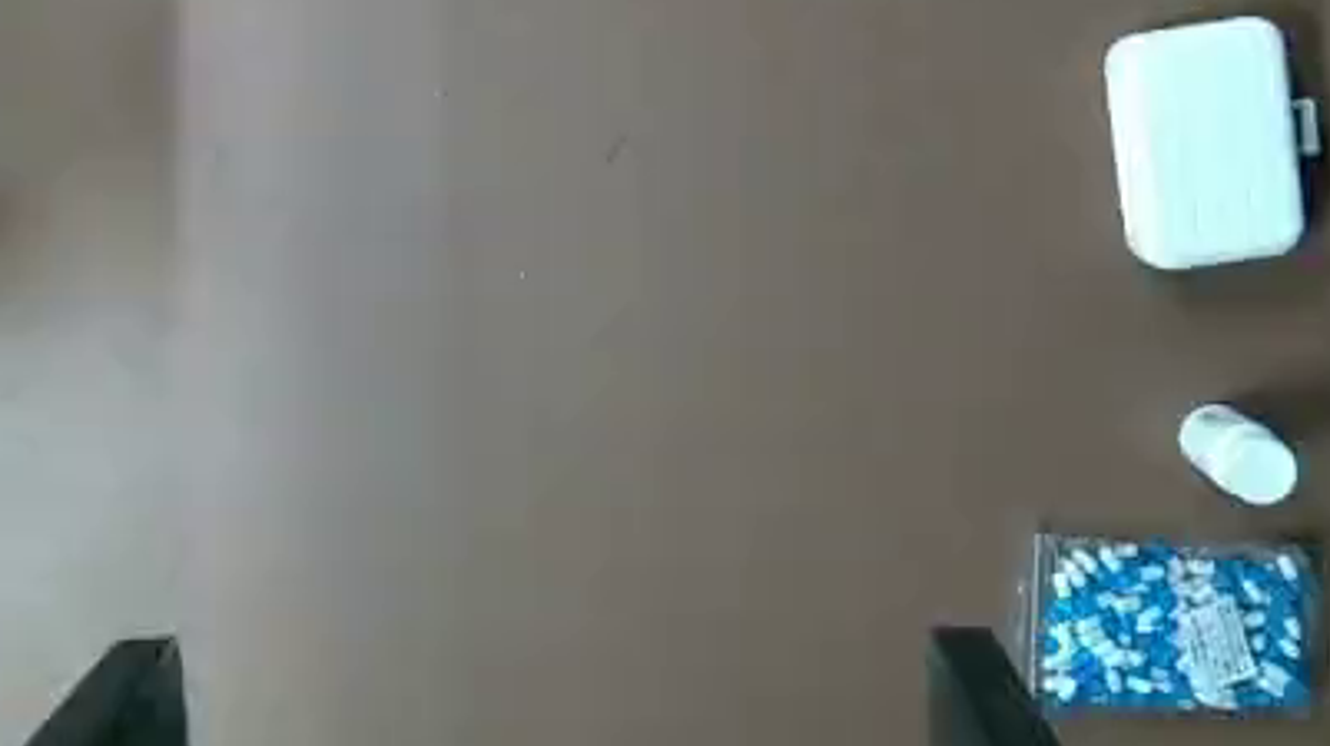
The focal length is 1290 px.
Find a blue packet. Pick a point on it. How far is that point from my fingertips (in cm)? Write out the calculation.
Where the fingertips would meet: pixel (567, 644), depth ≈ 15.6 cm
Blue packet: pixel (1182, 628), depth ≈ 61.7 cm
Forward = object depth − fingertip depth = 61.7 − 15.6 = 46.1 cm
Right of the fingertips ≈ 27.2 cm
Down from the fingertips ≈ 15.5 cm
Distance = √(forward² + right² + down²) = √(46.1² + 27.2² + 15.5²) = 55.7 cm
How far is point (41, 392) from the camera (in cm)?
64.0
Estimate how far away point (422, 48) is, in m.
0.616
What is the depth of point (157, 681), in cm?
13.4
